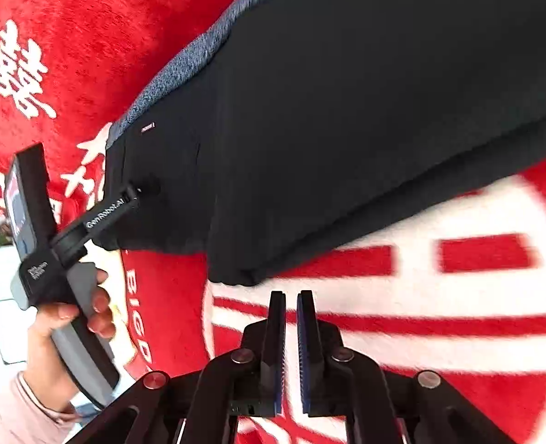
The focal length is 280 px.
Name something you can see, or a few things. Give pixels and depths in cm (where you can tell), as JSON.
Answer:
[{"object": "pants", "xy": [387, 99], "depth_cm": 9.8}, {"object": "pink sleeve", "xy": [11, 430]}]

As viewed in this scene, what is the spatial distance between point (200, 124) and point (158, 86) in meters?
0.102

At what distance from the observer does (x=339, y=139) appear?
116 mm

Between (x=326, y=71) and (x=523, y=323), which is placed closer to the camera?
(x=523, y=323)

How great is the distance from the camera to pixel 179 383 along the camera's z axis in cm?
7.1

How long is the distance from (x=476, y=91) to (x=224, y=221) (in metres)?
0.151

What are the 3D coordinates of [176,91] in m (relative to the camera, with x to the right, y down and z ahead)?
(-0.094, -0.126, 0.241)

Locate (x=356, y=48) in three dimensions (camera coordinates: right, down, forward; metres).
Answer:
(0.037, -0.080, 0.108)

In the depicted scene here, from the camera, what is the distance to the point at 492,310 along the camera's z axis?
0.080 meters

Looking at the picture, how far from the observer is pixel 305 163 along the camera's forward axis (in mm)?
130

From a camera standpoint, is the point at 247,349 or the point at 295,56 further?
the point at 295,56

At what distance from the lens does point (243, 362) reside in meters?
0.074

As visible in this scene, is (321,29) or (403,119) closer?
(403,119)

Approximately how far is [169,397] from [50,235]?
0.197m

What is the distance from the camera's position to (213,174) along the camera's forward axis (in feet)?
0.649

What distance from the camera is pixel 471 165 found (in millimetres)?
82

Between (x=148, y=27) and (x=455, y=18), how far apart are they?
30.2 centimetres

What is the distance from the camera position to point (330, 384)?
0.069 m
